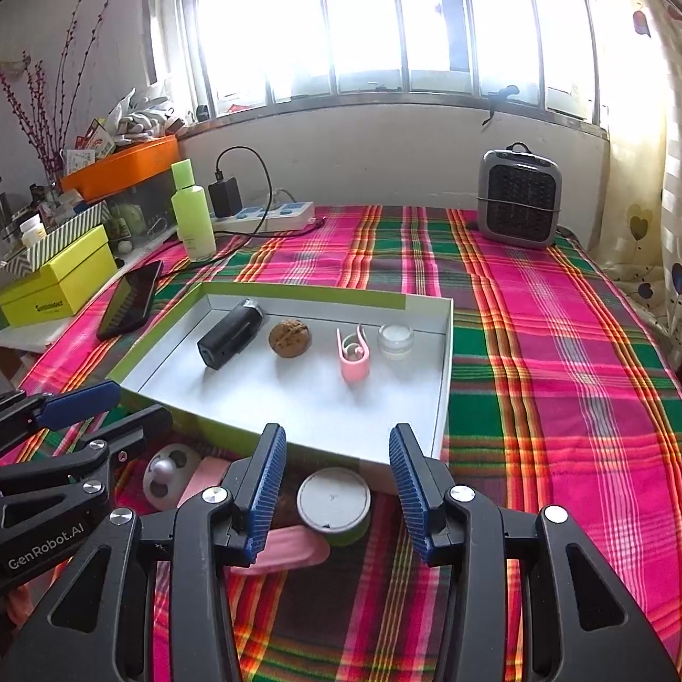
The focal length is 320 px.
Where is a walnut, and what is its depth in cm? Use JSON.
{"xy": [291, 334], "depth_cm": 24.1}
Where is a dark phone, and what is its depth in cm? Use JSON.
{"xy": [128, 311], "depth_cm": 33.7}
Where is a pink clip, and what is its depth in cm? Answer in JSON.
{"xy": [352, 349], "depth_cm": 23.7}
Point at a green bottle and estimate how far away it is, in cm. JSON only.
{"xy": [195, 233], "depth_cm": 41.0}
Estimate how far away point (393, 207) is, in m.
0.53
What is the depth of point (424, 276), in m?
0.33
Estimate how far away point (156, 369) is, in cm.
25.8
